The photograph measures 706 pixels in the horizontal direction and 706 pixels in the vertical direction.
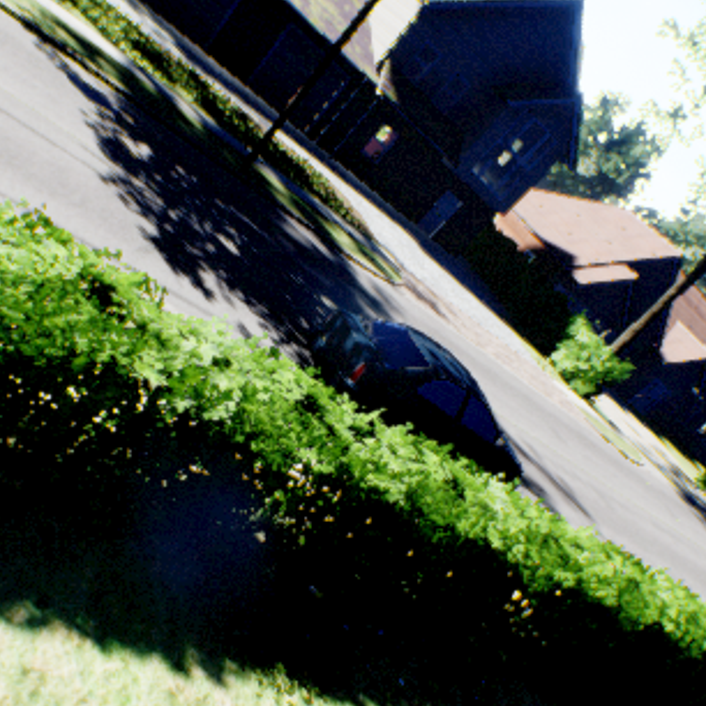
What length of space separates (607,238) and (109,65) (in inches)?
1309

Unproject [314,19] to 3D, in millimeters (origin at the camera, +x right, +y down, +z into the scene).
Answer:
(-1587, -12654, 29388)

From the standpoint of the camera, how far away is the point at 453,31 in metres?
32.2

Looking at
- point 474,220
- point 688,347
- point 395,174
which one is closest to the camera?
point 395,174

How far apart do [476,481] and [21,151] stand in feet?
26.0

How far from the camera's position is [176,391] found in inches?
212

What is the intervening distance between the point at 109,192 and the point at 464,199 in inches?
1077

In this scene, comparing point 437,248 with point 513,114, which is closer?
point 513,114

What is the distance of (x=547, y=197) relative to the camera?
4788 cm

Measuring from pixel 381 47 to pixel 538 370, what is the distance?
15.0 metres

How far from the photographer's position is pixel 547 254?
42.8m

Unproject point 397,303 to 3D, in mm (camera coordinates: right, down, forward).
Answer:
(1190, -1335, 21115)

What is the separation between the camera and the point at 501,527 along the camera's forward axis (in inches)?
315

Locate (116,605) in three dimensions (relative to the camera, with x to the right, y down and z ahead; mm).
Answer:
(-1876, 2000, 5559)

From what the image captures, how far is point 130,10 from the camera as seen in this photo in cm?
2502

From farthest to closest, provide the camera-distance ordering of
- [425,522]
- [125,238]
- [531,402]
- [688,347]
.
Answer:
1. [688,347]
2. [531,402]
3. [125,238]
4. [425,522]

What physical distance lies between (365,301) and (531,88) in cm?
1977

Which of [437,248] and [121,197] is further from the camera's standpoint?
[437,248]

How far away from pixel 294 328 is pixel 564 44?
26.3 m

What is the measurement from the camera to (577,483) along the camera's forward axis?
20.6 m

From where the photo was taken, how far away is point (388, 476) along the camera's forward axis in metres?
6.62

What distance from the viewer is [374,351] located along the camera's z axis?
11436 mm

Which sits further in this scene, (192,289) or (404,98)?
(404,98)
